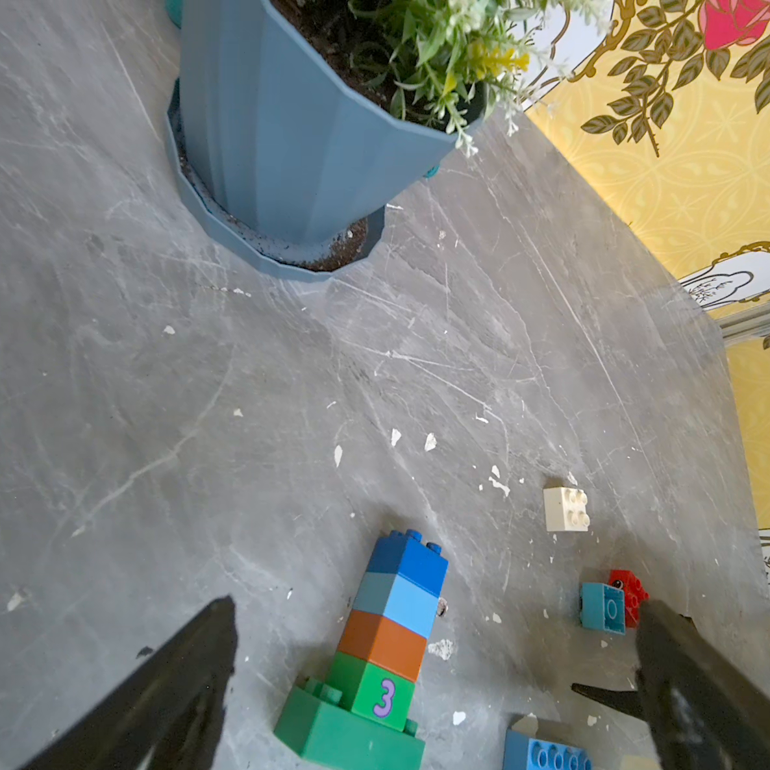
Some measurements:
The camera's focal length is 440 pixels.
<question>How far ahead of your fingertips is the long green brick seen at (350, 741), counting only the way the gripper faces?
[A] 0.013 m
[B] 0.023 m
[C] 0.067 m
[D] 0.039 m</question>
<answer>[D] 0.039 m</answer>
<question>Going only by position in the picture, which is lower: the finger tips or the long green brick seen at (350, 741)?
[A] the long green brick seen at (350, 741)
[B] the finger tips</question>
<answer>[A] the long green brick seen at (350, 741)</answer>
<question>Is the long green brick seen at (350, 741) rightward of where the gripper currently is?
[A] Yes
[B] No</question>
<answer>[B] No</answer>
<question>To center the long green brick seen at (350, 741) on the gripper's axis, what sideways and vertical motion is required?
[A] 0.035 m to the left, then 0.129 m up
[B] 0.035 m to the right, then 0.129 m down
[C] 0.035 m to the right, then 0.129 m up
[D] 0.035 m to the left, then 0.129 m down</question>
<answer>[D] 0.035 m to the left, then 0.129 m down</answer>
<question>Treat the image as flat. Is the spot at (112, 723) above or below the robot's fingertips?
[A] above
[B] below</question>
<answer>[B] below</answer>
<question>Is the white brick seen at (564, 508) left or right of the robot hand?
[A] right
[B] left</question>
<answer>[A] right</answer>
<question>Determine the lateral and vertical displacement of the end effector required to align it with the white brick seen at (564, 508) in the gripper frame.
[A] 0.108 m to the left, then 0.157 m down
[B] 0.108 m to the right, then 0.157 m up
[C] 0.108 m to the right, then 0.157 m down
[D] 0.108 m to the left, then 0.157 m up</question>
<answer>[C] 0.108 m to the right, then 0.157 m down</answer>
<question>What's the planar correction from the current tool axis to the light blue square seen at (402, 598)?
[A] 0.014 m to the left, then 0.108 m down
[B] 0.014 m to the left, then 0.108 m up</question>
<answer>[A] 0.014 m to the left, then 0.108 m down</answer>
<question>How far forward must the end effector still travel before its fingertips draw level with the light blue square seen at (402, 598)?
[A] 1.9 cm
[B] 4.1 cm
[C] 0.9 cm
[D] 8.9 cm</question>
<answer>[D] 8.9 cm</answer>
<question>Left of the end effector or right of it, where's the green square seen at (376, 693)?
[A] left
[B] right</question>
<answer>[A] left</answer>
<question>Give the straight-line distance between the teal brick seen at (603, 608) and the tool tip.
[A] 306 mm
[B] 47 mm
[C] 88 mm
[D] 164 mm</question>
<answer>[A] 306 mm</answer>
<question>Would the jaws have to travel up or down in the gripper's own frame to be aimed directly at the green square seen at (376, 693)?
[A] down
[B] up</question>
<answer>[A] down</answer>
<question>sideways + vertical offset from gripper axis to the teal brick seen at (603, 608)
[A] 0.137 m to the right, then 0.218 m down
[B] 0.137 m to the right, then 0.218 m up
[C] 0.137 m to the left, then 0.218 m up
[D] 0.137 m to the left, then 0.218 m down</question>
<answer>[A] 0.137 m to the right, then 0.218 m down</answer>
